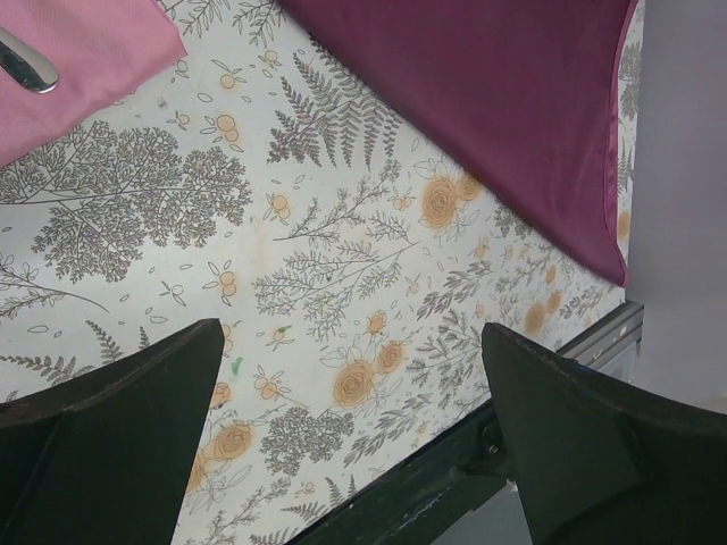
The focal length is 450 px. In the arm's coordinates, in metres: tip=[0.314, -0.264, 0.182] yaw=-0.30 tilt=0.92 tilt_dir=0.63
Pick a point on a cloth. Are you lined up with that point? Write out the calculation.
Cloth: pixel (107, 45)
Going straight down, the gripper lands at: (192, 266)
Error right in the picture ≈ -0.040 m
Error up in the picture ≈ 0.115 m
Picture right, in the arm's axes = (cos(yaw), sin(yaw)) = (cos(-0.30), sin(-0.30)) = (0.955, -0.296)
Picture up, in the arm's axes = (-sin(yaw), cos(yaw)) = (0.296, 0.955)
Move = error right × picture right + error up × picture up = -0.040 × (0.955, -0.296) + 0.115 × (0.296, 0.955) = (-0.004, 0.122) m
Goal = tip + move = (0.314, -0.264) + (-0.004, 0.122) = (0.310, -0.142) m
Distance to move = √((-0.004)² + 0.122²) = 0.122 m
Lined up (within 0.02 m)? 0.122 ≥ 0.02, so no
